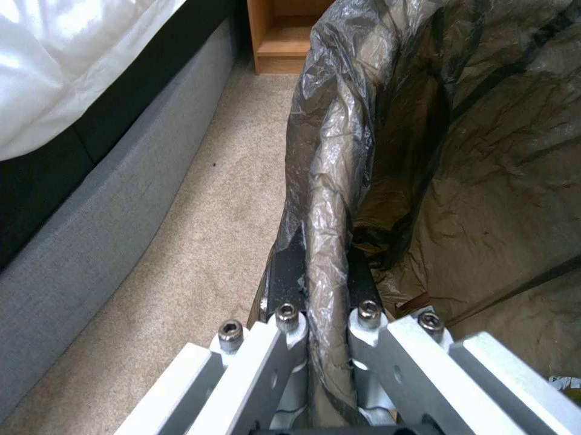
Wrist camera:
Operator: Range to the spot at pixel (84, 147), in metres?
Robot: That's 0.578 metres.
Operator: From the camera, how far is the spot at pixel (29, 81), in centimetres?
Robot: About 42.4 centimetres from the camera.
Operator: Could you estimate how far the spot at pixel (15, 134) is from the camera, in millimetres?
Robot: 422 millimetres.
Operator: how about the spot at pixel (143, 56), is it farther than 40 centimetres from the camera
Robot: Yes.
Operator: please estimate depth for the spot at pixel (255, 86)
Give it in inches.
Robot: It's 44.2 inches away.
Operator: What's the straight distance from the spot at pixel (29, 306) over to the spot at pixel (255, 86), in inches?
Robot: It's about 33.2 inches.
